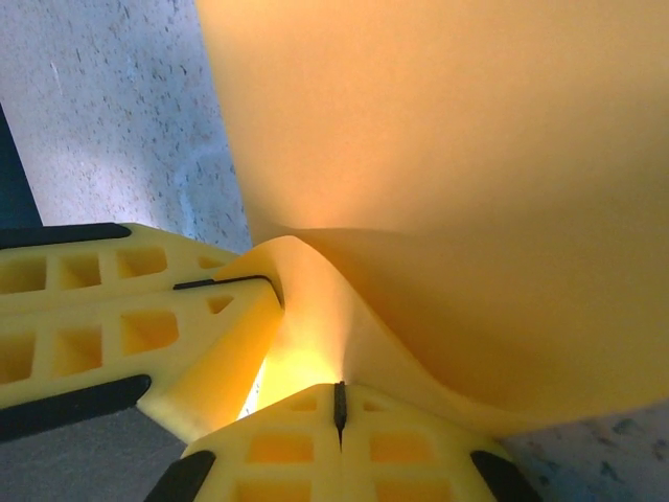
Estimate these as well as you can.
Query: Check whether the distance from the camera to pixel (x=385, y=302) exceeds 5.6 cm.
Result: yep
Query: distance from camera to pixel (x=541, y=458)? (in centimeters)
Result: 6.1 cm
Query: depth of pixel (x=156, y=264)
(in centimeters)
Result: 9.8 cm
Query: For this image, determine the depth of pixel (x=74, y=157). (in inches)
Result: 9.7 in
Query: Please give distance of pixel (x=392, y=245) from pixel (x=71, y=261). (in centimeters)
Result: 7.0 cm
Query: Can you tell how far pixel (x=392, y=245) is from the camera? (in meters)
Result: 0.070 m
